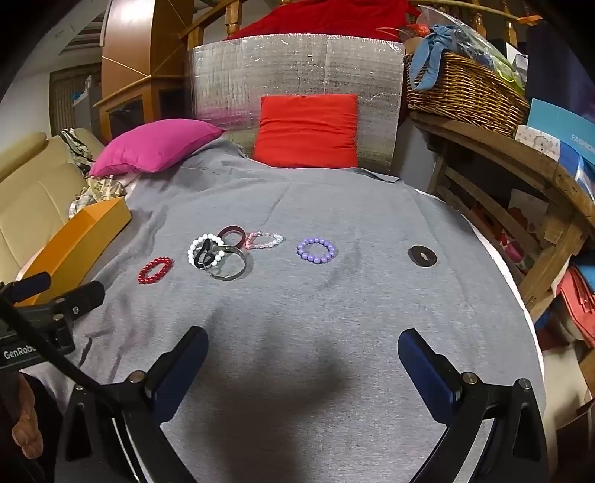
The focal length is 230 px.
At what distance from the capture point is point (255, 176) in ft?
1.98

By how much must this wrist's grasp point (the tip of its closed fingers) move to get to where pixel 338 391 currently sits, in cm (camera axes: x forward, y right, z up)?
(5.8, 3.4, -8.4)

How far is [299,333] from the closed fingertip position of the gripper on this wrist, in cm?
11.4

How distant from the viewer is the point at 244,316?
0.25m

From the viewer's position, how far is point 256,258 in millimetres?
328

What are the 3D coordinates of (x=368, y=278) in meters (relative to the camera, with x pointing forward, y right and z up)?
(0.304, 0.092, -0.023)

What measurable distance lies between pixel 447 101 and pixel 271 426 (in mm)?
785

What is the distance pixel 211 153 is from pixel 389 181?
1.872ft

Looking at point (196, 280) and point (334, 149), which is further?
point (334, 149)

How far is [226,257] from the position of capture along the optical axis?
329 mm

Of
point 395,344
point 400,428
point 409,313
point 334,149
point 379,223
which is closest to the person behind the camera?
point 400,428

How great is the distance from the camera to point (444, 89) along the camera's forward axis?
0.41 meters

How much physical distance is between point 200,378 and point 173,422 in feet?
0.19

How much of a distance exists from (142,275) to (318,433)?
1.093 ft

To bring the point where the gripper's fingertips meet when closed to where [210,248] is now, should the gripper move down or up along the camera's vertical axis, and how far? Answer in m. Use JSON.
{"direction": "up", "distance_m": 0.057}

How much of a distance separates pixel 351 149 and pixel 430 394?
2.835ft

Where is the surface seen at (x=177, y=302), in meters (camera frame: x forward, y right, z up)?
(0.262, -0.160, -0.052)

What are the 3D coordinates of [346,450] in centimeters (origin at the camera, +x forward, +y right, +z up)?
(14.3, 3.8, -16.0)

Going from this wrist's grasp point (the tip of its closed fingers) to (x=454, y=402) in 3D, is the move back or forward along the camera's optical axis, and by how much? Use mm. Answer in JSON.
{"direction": "back", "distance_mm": 75}

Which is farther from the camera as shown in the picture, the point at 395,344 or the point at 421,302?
the point at 421,302

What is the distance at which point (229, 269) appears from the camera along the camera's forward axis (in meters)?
0.31

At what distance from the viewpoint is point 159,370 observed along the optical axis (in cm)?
6.7

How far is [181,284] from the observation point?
28.8 centimetres

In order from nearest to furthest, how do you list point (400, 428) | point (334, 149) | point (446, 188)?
1. point (400, 428)
2. point (334, 149)
3. point (446, 188)

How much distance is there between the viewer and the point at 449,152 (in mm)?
792

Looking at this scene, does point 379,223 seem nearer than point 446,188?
Yes

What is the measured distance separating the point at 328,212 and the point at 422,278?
0.721 ft
